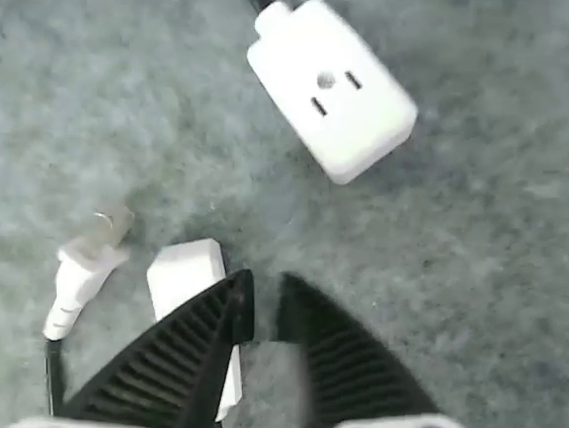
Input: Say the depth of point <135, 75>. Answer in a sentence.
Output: Point <135, 75> appears at a camera distance of 15.8 cm.
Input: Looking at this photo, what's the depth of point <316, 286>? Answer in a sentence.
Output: Point <316, 286> lies at roughly 16.9 cm from the camera.
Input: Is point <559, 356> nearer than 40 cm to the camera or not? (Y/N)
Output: Y.
